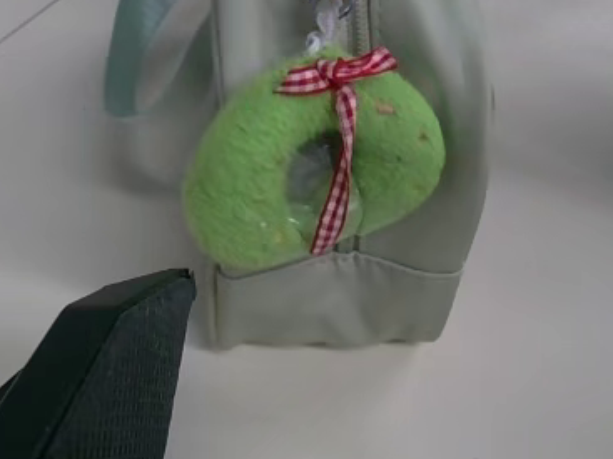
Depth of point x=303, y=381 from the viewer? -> 26.5 centimeters, roughly.
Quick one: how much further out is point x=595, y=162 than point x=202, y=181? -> Around 19.5 centimeters, I think.
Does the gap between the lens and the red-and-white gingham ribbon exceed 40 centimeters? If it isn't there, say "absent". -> no
